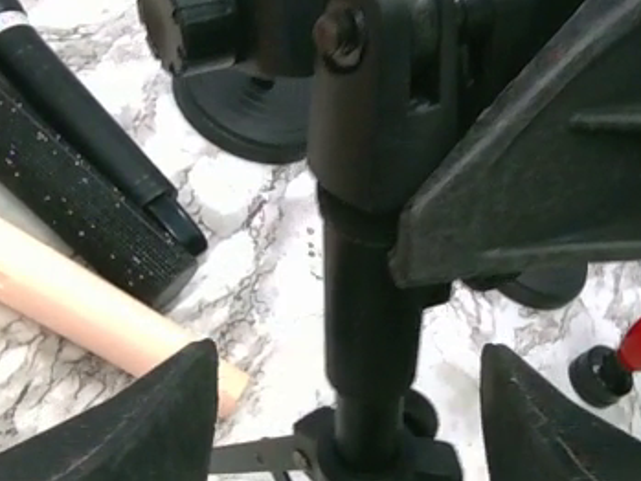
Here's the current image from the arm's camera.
**Question:** Checking: how far is the spot at pixel [13, 92] from my camera right now?
**Answer:** 41.0 centimeters

**Question:** Find the distance between the spot at pixel [518, 61] and the camera.
**Answer:** 11.4 centimeters

**Question:** What's the distance to the spot at pixel [326, 226] from the camera position?
**Answer:** 12.4 centimeters

**Question:** I'm trying to tell which is farther from the camera, the spot at pixel [533, 335] or the spot at pixel [21, 226].
**Answer:** The spot at pixel [533, 335]

**Question:** From the camera, how far is the spot at pixel [379, 177]?
**Answer:** 11.0 centimeters

**Question:** Tell me the distance from the viewpoint to the spot at pixel [581, 469].
**Answer:** 7.9 centimeters

